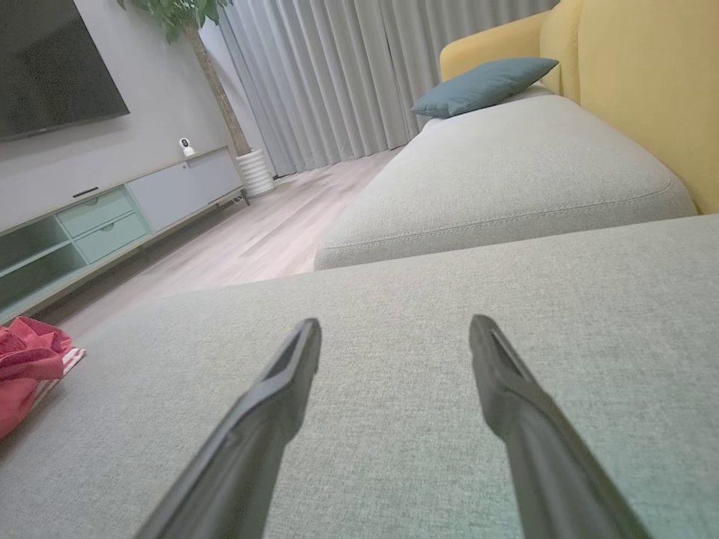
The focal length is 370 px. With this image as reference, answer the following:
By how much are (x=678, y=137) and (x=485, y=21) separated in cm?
319.8

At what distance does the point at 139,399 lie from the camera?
278 mm

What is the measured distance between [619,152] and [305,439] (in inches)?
23.81

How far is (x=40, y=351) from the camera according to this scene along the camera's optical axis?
0.332 metres

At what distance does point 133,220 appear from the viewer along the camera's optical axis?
7.564ft

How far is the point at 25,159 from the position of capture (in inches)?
86.19

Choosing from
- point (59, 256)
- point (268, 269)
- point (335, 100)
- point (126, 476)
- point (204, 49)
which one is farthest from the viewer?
point (335, 100)

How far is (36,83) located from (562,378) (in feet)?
9.824

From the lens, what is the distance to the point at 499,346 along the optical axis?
0.302 feet

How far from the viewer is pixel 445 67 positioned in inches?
100.77

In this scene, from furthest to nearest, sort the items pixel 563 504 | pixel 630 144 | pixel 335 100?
pixel 335 100 → pixel 630 144 → pixel 563 504

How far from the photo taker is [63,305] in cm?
219.2

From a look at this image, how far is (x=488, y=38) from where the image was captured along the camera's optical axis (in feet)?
7.790

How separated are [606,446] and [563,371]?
1.69 inches

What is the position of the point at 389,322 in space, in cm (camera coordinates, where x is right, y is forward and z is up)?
(2.1, 25.7, -3.7)

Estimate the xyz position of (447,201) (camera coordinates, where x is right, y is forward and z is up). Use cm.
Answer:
(13.3, 55.9, 10.4)

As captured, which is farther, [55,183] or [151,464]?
[55,183]

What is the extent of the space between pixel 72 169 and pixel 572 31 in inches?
108.56

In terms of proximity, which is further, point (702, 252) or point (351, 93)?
point (351, 93)

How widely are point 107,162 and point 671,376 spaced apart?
316.7cm

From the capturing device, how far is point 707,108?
0.416 meters

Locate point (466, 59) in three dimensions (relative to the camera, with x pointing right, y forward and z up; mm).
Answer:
(702, 2463, 1378)

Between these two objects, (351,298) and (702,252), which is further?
(351,298)
